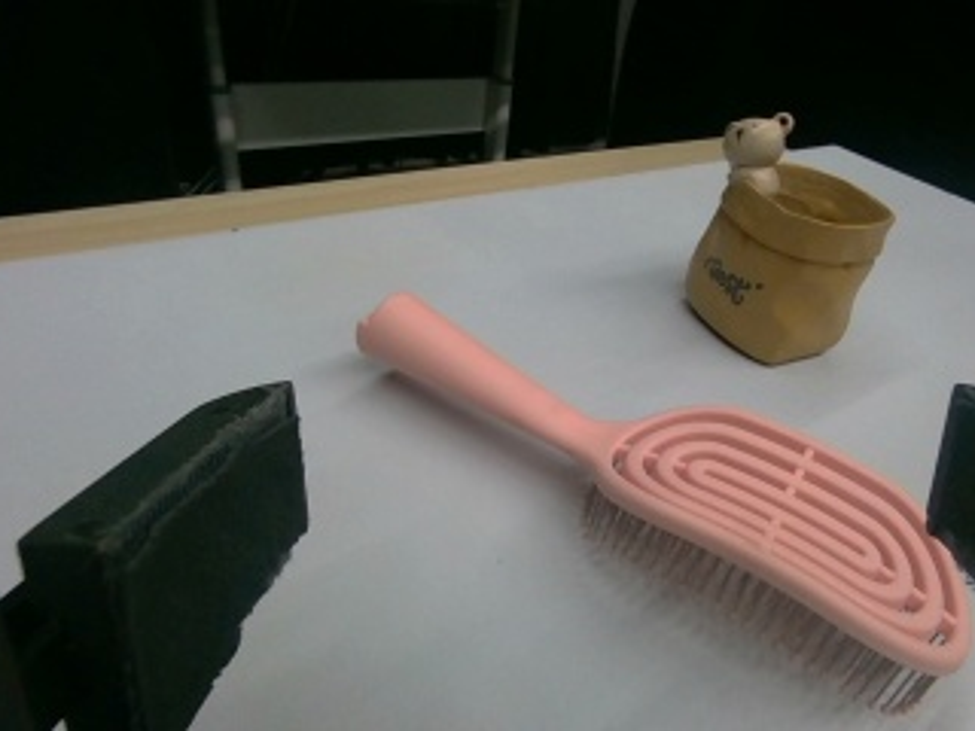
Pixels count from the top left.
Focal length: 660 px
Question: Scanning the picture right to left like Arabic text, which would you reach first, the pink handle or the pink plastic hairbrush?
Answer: the pink plastic hairbrush

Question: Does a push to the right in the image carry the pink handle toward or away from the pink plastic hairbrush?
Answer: toward

